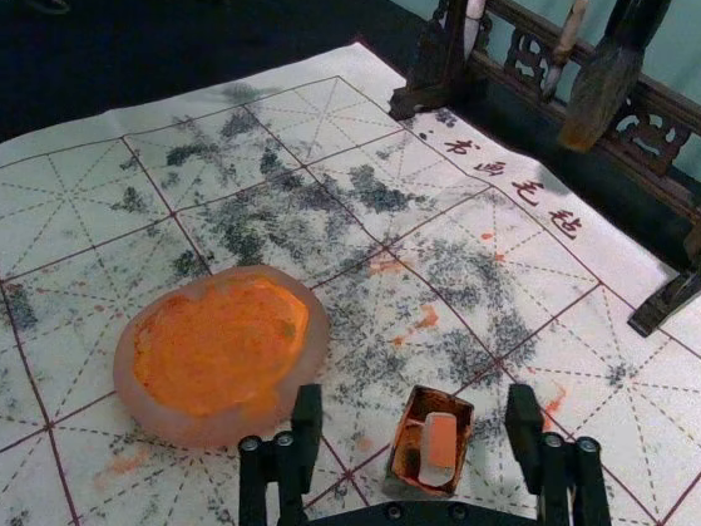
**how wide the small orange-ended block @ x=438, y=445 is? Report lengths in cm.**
1.1 centimetres

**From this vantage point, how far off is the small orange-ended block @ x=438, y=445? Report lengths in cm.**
16.0 centimetres

